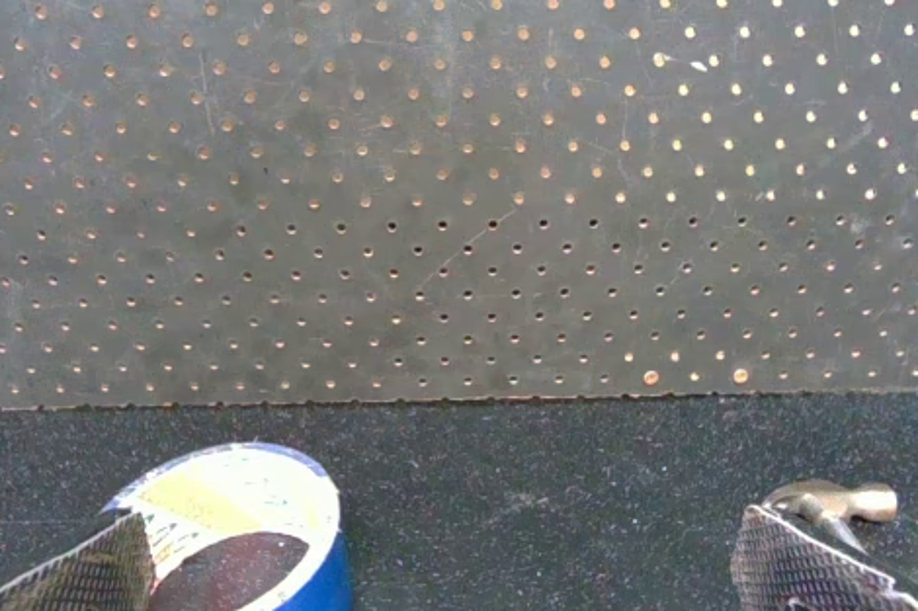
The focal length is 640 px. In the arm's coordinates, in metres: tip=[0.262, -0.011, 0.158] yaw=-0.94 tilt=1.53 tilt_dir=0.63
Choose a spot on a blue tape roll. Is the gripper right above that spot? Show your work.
Blue tape roll: pixel (243, 553)
Spot straight below the gripper: below the picture
Gap right in the picture: about -0.091 m
Gap up in the picture: about 0.116 m
Picture right, in the arm's axes = (cos(yaw), sin(yaw)) = (cos(-0.94), sin(-0.94)) = (0.590, -0.808)
Picture up, in the arm's axes = (-sin(yaw), cos(yaw)) = (0.808, 0.590)
Move = gap right * picture right + gap up * picture up = -0.091 * (0.590, -0.808) + 0.116 * (0.808, 0.590) = (0.040, 0.142) m
Target = tip + move = (0.262, -0.011) + (0.040, 0.142) = (0.302, 0.131) m
Distance to move = sqrt(0.040^2 + 0.142^2) = 0.148 m
Lined up (within 0.02 m)? 0.148 >= 0.02, so no
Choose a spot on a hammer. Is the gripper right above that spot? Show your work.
Hammer: pixel (829, 502)
Spot straight below the gripper: below the picture
Gap right in the picture: about 0.163 m
Gap up in the picture: about 0.130 m
Picture right, in the arm's axes = (cos(yaw), sin(yaw)) = (cos(-0.94), sin(-0.94)) = (0.590, -0.808)
Picture up, in the arm's axes = (-sin(yaw), cos(yaw)) = (0.808, 0.590)
Move = gap right * picture right + gap up * picture up = 0.163 * (0.590, -0.808) + 0.130 * (0.808, 0.590) = (0.201, -0.055) m
Target = tip + move = (0.262, -0.011) + (0.201, -0.055) = (0.463, -0.066) m
Distance to move = sqrt(0.201^2 + (-0.055)^2) = 0.208 m
Lined up (within 0.02 m)? 0.208 >= 0.02, so no
